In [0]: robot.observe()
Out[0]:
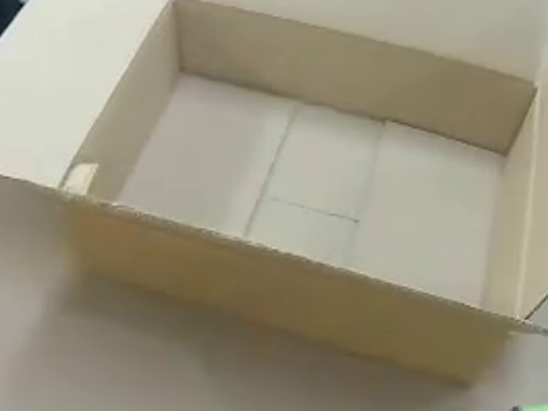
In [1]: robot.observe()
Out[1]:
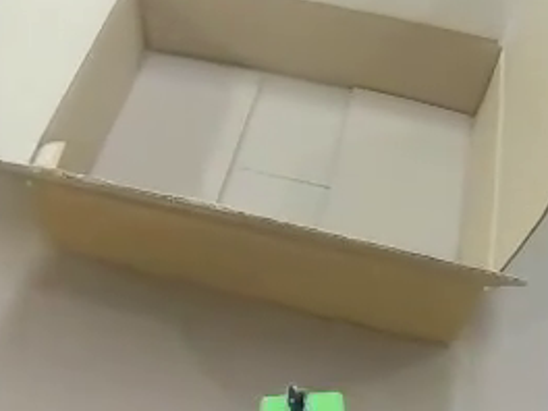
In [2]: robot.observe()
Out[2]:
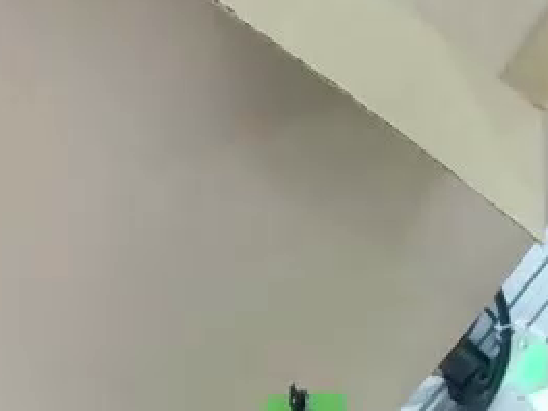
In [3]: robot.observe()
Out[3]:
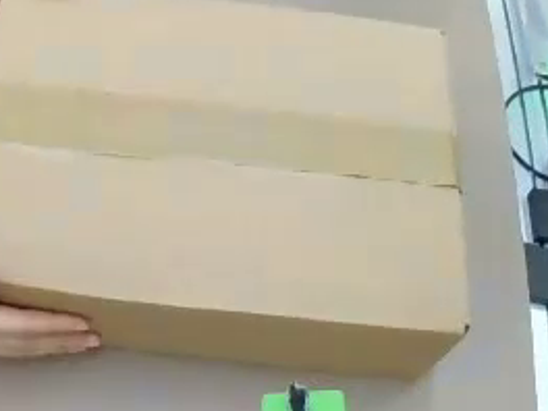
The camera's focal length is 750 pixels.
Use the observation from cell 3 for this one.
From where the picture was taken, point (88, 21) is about 54.3 centimeters away.
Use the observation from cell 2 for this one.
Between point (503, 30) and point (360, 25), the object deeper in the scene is point (503, 30).
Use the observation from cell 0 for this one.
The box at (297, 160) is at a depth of 71.7 centimeters.
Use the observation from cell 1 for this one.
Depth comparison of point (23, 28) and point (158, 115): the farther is point (158, 115).
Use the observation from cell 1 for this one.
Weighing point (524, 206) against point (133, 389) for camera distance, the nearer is point (524, 206).
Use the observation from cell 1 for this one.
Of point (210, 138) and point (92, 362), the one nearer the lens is point (92, 362).
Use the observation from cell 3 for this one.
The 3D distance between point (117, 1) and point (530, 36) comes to 59.6 centimeters.
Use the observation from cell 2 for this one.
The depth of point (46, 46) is 51.2 centimeters.
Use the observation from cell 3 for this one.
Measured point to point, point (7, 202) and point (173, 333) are 13.8 centimeters apart.
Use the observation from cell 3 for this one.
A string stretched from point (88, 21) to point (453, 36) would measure 36.3 centimeters.
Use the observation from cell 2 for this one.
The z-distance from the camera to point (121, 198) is 53.9 centimeters.
